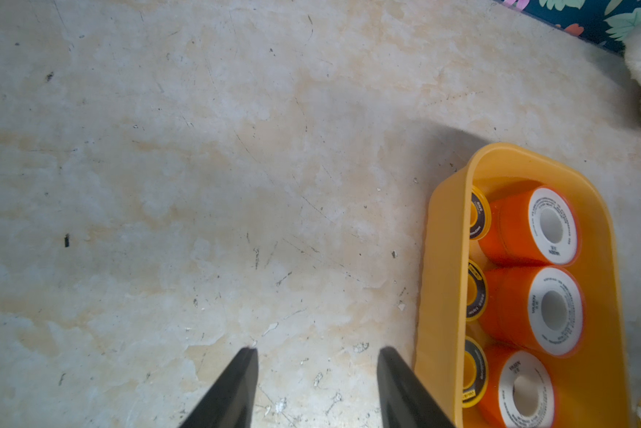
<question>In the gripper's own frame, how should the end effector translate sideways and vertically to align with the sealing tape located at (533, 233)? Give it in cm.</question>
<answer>Shift 18.7cm to the right and 2.0cm down.</answer>
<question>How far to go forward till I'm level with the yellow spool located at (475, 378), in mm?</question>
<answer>Something like 67mm.</answer>
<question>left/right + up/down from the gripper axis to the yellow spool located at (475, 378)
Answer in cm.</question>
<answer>Move 13.1cm to the right and 12.0cm down.</answer>
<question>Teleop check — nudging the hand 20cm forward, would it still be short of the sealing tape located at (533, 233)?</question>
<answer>No</answer>
